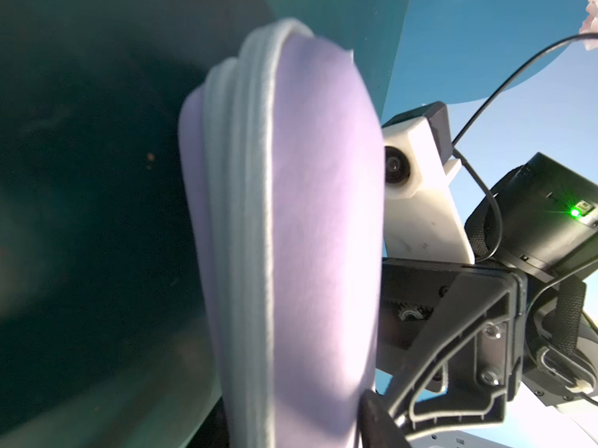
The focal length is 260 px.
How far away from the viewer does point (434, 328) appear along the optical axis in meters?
0.116

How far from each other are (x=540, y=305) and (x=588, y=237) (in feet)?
0.180

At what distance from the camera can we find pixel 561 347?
7.05 inches

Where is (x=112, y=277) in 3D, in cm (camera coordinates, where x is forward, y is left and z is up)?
(6.4, 4.5, -1.2)

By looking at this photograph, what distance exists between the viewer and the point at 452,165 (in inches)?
5.72

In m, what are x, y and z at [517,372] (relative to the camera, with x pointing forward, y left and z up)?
(0.131, -0.112, -0.071)

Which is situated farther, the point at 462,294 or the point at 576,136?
the point at 576,136

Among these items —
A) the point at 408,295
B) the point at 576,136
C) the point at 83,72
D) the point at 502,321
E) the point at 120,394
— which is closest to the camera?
the point at 83,72

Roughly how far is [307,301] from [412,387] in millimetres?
78

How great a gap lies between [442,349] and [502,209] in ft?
0.409

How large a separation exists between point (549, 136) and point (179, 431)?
2.344ft

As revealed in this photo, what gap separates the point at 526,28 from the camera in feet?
1.661

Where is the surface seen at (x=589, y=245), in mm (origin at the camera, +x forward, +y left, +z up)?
(156, -173, -12)

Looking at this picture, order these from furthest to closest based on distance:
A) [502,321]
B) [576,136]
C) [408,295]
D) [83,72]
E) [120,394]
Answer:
[576,136] > [408,295] > [502,321] > [120,394] > [83,72]

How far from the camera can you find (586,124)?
1.643 ft

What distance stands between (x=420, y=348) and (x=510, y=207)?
13.1cm

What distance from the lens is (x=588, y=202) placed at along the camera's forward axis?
15.2 cm

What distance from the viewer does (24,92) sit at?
4.2 cm

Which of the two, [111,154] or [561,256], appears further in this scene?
[561,256]

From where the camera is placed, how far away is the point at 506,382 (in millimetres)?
120

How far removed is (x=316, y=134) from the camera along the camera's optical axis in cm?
5.3

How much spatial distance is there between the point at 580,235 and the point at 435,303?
0.104 metres

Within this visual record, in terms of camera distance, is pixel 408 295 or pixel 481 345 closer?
pixel 481 345
